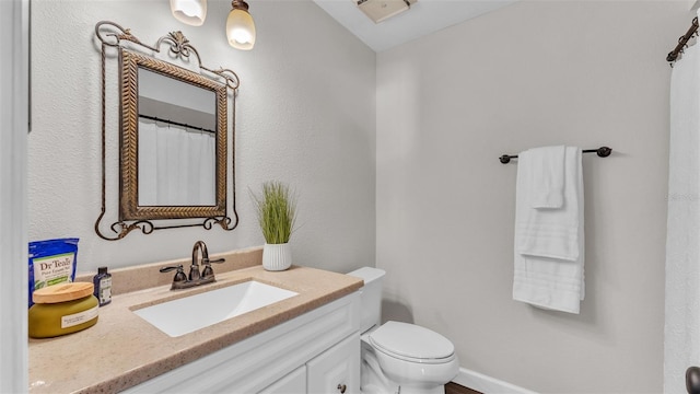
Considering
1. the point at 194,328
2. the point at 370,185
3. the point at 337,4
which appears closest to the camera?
the point at 194,328

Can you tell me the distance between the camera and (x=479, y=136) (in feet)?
6.08

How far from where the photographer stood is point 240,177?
1360 millimetres

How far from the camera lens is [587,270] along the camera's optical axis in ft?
4.98

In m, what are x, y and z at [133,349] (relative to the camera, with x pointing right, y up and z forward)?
(-0.47, -0.33, 0.63)

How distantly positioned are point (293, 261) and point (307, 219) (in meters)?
0.25

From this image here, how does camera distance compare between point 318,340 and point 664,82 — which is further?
point 664,82

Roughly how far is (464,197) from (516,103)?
0.63 m

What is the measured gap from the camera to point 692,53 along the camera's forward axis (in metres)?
1.03

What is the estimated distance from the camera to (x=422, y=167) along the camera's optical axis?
2.06 metres

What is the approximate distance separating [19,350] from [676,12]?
230 cm

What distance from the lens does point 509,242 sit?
5.71ft

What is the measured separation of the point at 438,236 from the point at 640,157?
3.59 ft

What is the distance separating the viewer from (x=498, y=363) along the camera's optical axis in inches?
69.4

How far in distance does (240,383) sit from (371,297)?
1.09 m

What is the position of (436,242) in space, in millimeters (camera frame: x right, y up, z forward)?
(594, -310, 1993)

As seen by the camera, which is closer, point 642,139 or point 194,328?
point 194,328

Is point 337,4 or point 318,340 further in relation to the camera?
point 337,4

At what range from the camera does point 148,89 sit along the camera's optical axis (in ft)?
3.49

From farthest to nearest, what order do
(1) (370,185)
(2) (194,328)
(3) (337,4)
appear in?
(1) (370,185) > (3) (337,4) > (2) (194,328)

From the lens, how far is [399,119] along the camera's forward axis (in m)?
2.17

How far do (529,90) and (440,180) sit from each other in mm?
724

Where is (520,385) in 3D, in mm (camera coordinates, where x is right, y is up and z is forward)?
(988, -1096, 1693)
